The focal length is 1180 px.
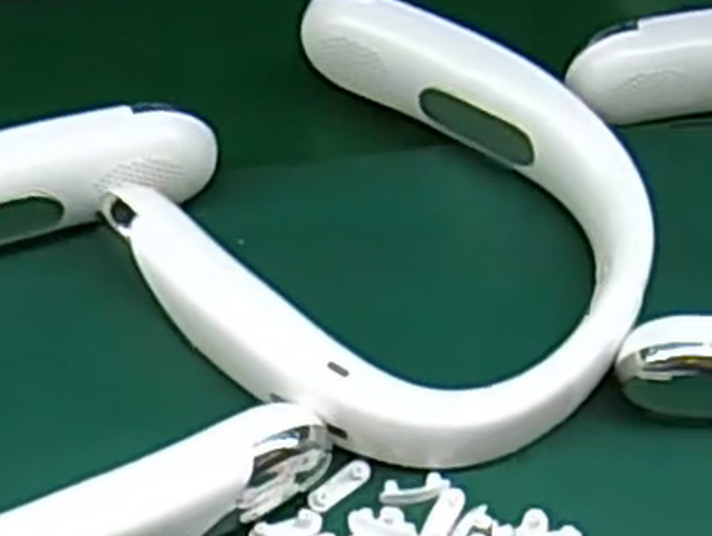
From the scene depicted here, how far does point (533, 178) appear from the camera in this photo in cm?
52.7

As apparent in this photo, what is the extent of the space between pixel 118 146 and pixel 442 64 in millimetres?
145

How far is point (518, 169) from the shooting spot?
535mm

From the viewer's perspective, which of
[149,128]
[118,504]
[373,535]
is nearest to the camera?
[118,504]

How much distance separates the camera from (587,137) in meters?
0.504

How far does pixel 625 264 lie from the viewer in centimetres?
47.4

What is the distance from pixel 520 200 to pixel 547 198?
0.012 m

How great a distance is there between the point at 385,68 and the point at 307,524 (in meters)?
0.209

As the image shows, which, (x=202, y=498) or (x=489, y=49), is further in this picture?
(x=489, y=49)

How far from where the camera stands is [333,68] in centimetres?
54.8

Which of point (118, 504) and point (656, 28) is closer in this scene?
point (118, 504)

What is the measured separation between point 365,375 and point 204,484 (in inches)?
2.91

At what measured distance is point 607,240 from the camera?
0.489 meters

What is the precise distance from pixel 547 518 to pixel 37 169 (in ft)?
0.827

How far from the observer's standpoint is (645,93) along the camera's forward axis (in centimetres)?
54.1

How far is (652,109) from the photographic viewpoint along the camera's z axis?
0.546 meters

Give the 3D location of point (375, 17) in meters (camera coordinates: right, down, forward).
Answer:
(0.009, -0.112, 0.535)

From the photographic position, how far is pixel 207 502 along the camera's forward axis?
0.412 meters

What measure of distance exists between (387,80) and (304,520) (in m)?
0.204

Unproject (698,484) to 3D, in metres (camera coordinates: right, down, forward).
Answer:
(0.139, 0.087, 0.473)

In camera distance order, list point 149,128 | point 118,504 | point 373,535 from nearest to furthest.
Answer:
point 118,504 → point 373,535 → point 149,128

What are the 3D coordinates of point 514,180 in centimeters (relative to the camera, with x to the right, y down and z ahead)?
(7.2, -3.9, 53.5)
